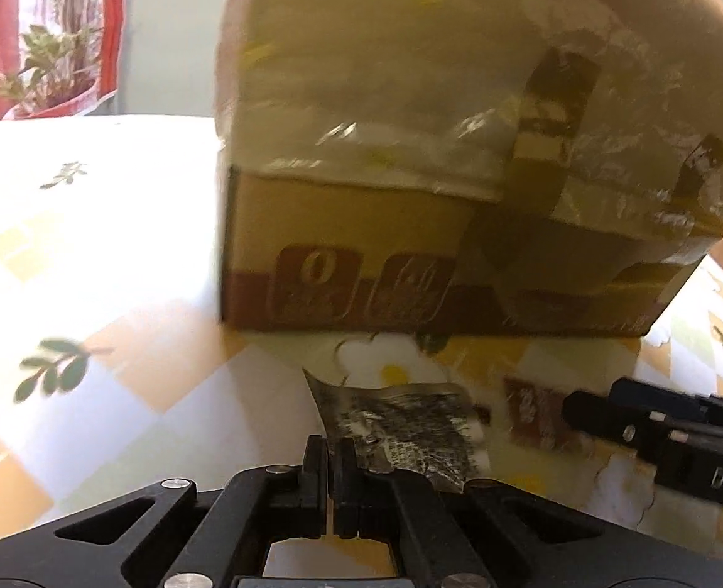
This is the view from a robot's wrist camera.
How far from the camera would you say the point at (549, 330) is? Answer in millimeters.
228 mm.
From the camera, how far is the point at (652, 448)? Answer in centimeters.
15.3 cm.
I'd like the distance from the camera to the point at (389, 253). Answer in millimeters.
170 mm.
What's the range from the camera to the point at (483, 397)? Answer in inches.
7.6 in.
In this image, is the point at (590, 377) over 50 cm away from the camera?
No.
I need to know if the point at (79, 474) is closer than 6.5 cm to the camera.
No.
